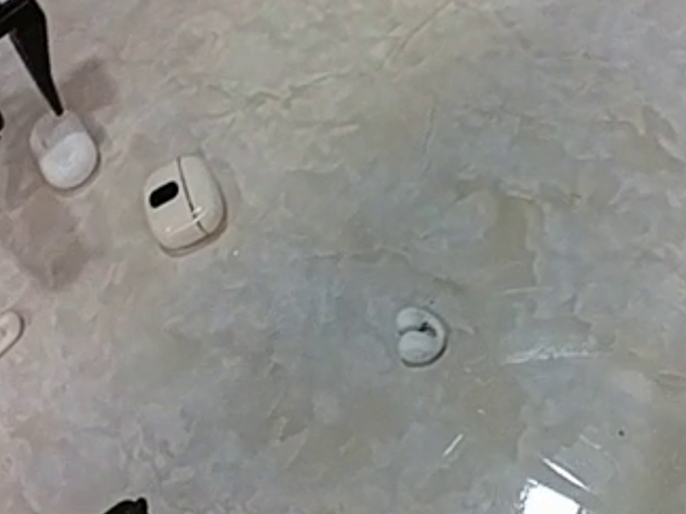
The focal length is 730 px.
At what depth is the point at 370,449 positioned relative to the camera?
0.325m

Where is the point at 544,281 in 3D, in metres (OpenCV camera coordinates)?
(0.097, 0.013, 0.341)

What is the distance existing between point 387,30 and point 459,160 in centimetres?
11.9

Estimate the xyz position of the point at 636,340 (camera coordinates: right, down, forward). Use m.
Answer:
(0.133, 0.041, 0.314)

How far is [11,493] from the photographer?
35.9 cm

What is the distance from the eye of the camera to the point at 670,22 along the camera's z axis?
1.302 ft

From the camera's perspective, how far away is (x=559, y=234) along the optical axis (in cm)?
35.0

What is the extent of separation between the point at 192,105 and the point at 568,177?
24.5 centimetres

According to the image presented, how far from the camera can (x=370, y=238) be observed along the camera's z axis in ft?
1.243

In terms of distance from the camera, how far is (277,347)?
1.190ft

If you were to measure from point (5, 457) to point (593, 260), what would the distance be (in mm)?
334

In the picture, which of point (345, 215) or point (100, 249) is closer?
point (345, 215)

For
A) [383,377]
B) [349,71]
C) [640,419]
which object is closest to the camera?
[640,419]

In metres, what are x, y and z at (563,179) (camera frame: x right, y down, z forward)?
(0.115, -0.040, 0.365)

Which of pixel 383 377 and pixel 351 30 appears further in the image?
pixel 351 30

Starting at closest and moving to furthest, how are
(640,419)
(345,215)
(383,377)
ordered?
(640,419) → (383,377) → (345,215)

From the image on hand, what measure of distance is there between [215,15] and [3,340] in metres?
0.270

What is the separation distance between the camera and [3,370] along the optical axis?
40.0 centimetres

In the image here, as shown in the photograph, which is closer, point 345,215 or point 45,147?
point 345,215

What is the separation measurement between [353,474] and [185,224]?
162 mm

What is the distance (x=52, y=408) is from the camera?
380mm

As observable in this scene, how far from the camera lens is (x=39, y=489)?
1.172 ft

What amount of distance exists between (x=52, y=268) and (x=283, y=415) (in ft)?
0.608
